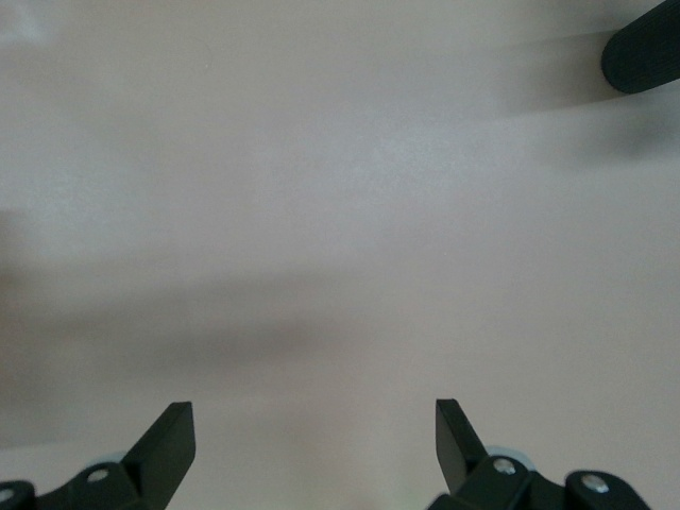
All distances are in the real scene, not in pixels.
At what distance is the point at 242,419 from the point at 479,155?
56.2 centimetres

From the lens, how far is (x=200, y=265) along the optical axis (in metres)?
0.642

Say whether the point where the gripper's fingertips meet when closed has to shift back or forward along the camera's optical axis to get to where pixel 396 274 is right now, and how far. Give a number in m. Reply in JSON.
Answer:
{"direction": "forward", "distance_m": 0.479}

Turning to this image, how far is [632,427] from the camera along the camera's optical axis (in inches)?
26.38

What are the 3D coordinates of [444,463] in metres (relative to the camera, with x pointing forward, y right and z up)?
(0.138, 0.034, -0.070)

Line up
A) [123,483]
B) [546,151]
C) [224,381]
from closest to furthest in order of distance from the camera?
[123,483] < [546,151] < [224,381]

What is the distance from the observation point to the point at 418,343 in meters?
0.655

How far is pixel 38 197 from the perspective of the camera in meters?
0.630

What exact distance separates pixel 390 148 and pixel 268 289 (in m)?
0.287

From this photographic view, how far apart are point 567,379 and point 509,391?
0.316 ft

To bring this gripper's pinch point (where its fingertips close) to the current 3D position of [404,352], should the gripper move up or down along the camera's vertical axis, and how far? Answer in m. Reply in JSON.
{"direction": "down", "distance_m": 0.093}

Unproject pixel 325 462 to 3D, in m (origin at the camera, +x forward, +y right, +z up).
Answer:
(0.680, -0.028, -0.343)

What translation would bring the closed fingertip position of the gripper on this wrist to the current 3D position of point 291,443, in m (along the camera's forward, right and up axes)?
(0.513, -0.073, -0.249)

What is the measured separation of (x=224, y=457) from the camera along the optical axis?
2.229 feet

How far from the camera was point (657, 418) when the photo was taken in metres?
0.668

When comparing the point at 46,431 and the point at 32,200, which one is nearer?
the point at 32,200

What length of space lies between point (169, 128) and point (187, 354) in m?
0.354

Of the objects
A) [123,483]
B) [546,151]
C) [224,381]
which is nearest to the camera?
[123,483]

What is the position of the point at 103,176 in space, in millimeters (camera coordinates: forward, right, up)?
(626, -367, 122)

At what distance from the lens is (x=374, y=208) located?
63.0 centimetres

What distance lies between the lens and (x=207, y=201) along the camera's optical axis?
2.067 feet

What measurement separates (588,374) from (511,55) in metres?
0.513

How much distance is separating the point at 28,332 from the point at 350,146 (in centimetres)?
59.3

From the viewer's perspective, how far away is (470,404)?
66.7cm

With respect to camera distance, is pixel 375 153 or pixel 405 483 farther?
pixel 405 483

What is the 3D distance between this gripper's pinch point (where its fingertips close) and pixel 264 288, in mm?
495

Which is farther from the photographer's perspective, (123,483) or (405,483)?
(405,483)
